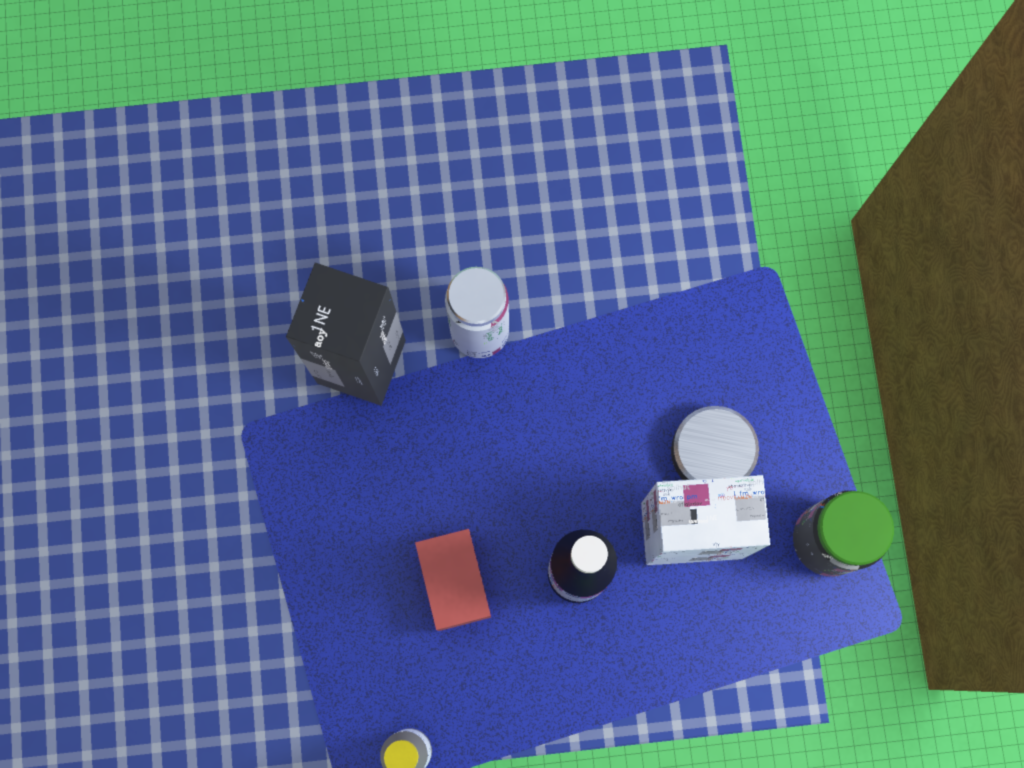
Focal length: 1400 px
From where the picture was taken, the block located at column 453, row 580 is about 4.5 feet away.
From where the picture was taken, the spot at pixel column 467, row 597 is about 4.5 feet away.
From where the picture was taken, the jar located at column 843, row 533 is about 4.2 feet away.
From where the picture was taken, the spot at pixel column 812, row 563 is about 4.5 feet away.
From where the picture was taken, the box located at column 347, row 333 is about 4.1 feet away.
From where the picture was taken, the bottle located at column 406, row 750 is about 4.2 feet away.
Measured from the camera, the spot at pixel column 818, row 555 is 4.4 feet away.
